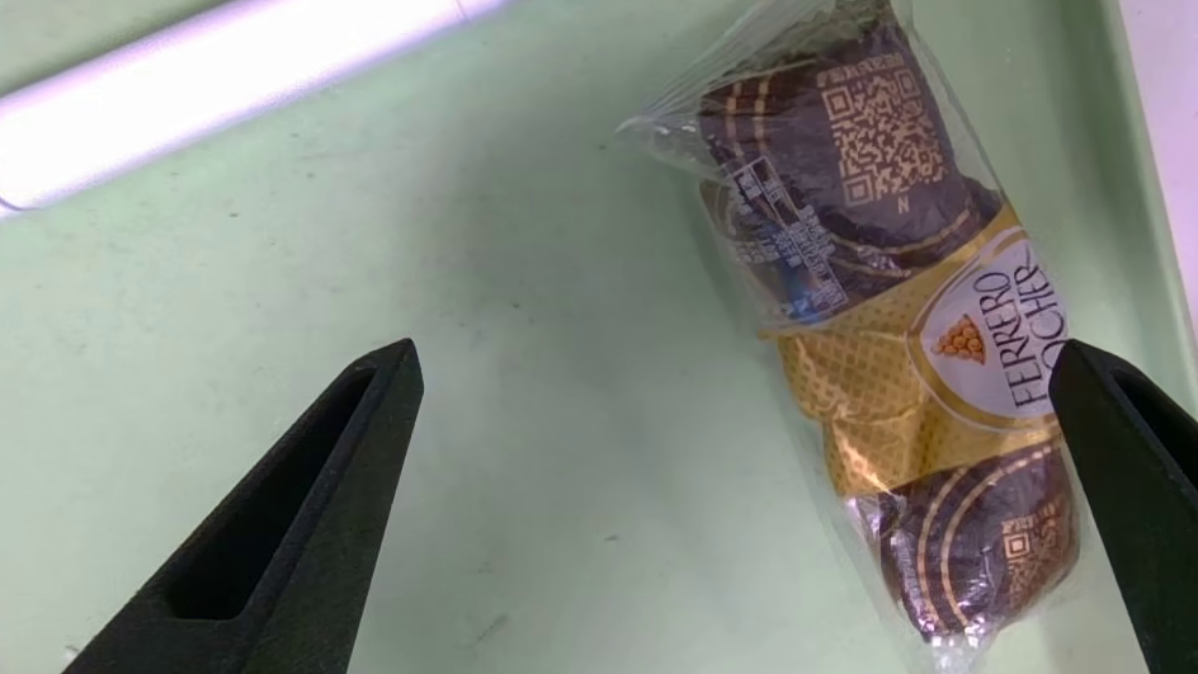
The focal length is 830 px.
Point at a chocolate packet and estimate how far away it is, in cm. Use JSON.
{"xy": [896, 328], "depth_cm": 13.0}
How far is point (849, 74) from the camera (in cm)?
12.4
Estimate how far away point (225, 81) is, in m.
0.13
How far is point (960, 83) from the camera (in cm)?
15.1
